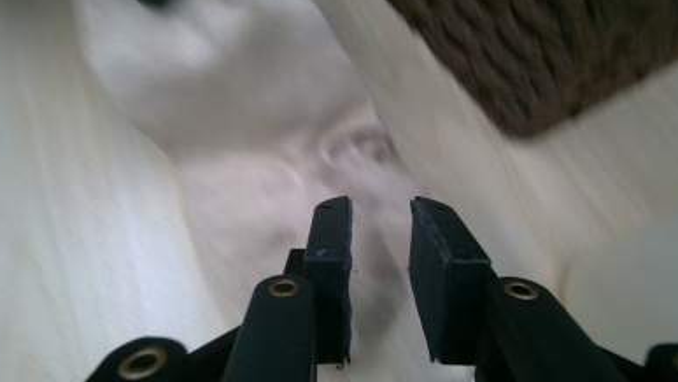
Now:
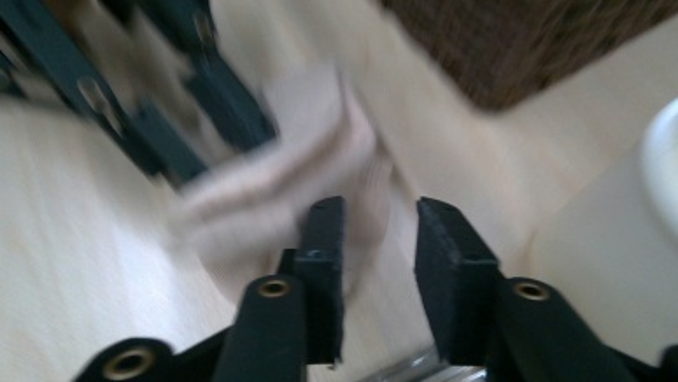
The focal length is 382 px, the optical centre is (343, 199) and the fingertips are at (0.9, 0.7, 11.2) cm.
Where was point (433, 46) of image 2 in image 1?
[462, 72]
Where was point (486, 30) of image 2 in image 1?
[520, 54]
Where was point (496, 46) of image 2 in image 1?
[531, 71]
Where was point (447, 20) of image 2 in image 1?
[481, 45]
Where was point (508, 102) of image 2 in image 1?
[540, 129]
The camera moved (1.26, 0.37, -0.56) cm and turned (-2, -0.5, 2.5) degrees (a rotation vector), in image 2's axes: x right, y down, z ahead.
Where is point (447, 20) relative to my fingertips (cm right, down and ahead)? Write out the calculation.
Same point in image 1: (481, 45)
Lens distortion: small
With the camera's turn undone = (481, 45) rotated by (2, 0.5, -2.5) degrees = (480, 23)
Parallax in x = 480 − 447 = 33 px
Pixels from centre = 480 − 343 = 137 px
Depth = (focal length × move right − pixels from centre × move ahead) ÷ parallax = (382 × 1.26 − 137 × (-0.56)) ÷ 33 = (481.32 − (-76.72)) ÷ 33 = 558.04 ÷ 33 = 16.9 cm
Right of the camera = (x − centre x) × depth ÷ focal length = (447 − 343) × 16.9 ÷ 382 = 4.6 cm
Down from the camera = (y − centre y) × depth ÷ focal length = (20 − 199) × 16.9 ÷ 382 = -7.9 cm
Offset = (right, down, depth) − fingertips = (4.6, -7.9, 16.9) − (0.9, 0.7, 11.2) = (3.7, -8.6, 5.7) cm
Would closing now pinch that exact spot? no
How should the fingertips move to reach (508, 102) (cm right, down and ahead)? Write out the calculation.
Same point in image 1: (540, 129)
Lens distortion: small
With the camera's turn undone = (540, 129) rotated by (2, 0.5, -2.5) degrees = (542, 106)
Parallax in x = 542 − 508 = 34 px
Pixels from centre = 542 − 343 = 199 px
Depth = (focal length × move right − pixels from centre × move ahead) ÷ parallax = (382 × 1.26 − 199 × (-0.56)) ÷ 34 = (481.32 − (-111.44)) ÷ 34 = 592.76 ÷ 34 = 17.4 cm
Right of the camera = (x − centre x) × depth ÷ focal length = (508 − 343) × 17.4 ÷ 382 = 7.5 cm
Down from the camera = (y − centre y) × depth ÷ focal length = (102 − 199) × 17.4 ÷ 382 = -4.4 cm
Offset = (right, down, depth) − fingertips = (7.5, -4.4, 17.4) − (0.9, 0.7, 11.2) = (6.6, -5.1, 6.2) cm
Would closing now pinch that exact spot? no
